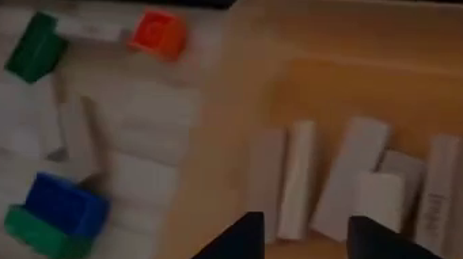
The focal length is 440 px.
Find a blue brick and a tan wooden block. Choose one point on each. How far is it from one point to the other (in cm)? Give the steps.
Blue brick: pixel (69, 208), depth ~ 32.9 cm
Tan wooden block: pixel (365, 137), depth ~ 26.6 cm
Gap across the image ~ 21.3 cm
Depth gap = 32.9 - 26.6 = 6.3 cm
Total distance = sqrt(gap across the image**2 + depth gap**2) = sqrt(21.3**2 + 6.3**2) = 22.2 cm
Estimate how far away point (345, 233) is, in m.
0.26
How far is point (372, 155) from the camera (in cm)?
26.1
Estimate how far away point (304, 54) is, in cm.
31.3
